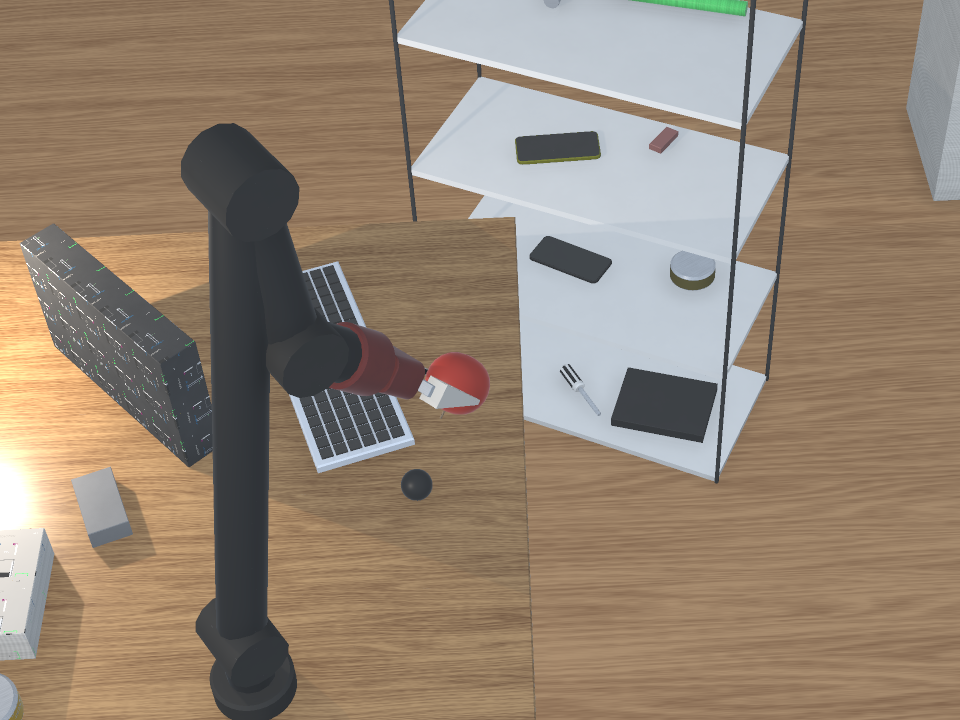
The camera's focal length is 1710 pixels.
(1) What's the range from the camera to the ball at (416, 484) (centimeters)? Round it. Return JSON.
Solution: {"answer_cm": 211}
(2) Do you think pixel (487, 39) or the box at (122, 343) is closer to the camera? Return JSON.
Solution: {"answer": "box at (122, 343)"}
(3) Which one is deeper in the image, pixel (78, 223) or pixel (859, 439)? Return JSON.
Solution: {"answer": "pixel (78, 223)"}
(4) Quick one: depth of pixel (433, 437) (centimeters)? Round it. Return JSON.
Solution: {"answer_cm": 221}
